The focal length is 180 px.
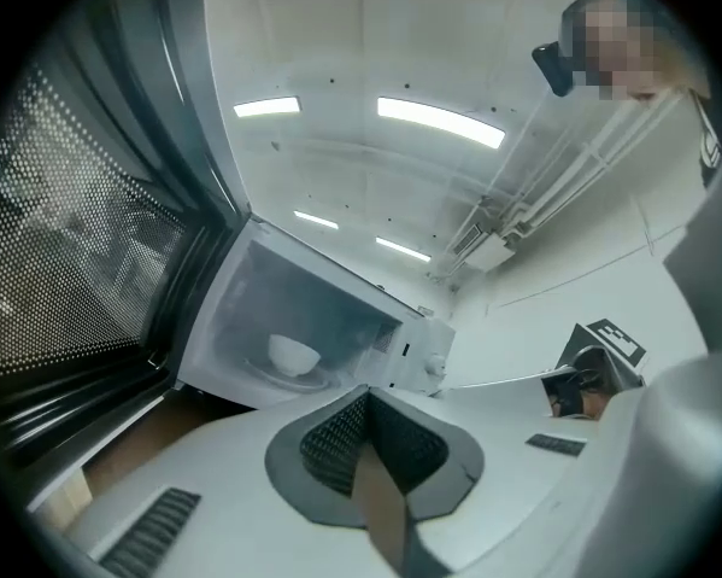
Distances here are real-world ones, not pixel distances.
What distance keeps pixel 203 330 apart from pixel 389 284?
4558 millimetres

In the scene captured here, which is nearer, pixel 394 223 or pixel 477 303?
pixel 477 303

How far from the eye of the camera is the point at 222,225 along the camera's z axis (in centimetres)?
15.1

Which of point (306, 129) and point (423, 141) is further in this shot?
point (306, 129)

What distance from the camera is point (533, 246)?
2026 mm

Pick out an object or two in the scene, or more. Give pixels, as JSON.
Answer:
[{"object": "round glass turntable", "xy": [323, 377]}]

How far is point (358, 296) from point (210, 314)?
0.668ft

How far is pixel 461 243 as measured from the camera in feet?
9.754

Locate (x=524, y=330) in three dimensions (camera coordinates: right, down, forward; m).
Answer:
(2.009, 0.497, 1.732)

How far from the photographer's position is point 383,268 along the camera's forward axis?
4.770 meters

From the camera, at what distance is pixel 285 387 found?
0.247 m

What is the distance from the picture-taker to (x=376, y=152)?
2.435 m

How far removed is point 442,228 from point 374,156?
184.4 cm

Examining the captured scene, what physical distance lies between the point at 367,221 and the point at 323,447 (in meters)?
4.458

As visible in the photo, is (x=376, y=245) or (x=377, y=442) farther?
(x=376, y=245)

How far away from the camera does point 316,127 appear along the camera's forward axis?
7.753ft

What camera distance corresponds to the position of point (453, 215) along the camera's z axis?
2.888 meters

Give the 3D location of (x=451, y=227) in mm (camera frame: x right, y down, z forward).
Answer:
(1714, -1187, 3159)
